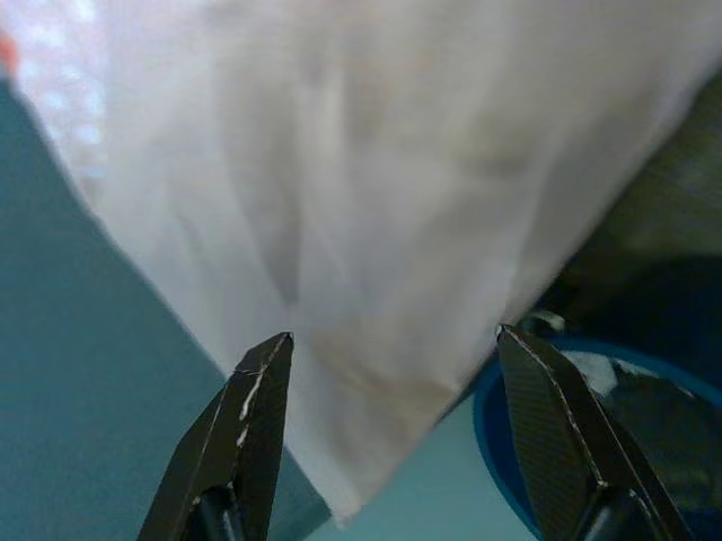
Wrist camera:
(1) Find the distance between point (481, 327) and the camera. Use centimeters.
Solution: Somewhere near 12 centimeters.
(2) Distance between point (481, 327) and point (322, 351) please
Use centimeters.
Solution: The distance is about 4 centimeters.
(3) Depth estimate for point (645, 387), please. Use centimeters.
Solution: Depth: 47 centimeters.
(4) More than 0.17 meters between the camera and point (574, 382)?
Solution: no
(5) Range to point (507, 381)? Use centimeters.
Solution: I'd estimate 11 centimeters.
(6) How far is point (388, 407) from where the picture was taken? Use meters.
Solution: The depth is 0.13 meters.
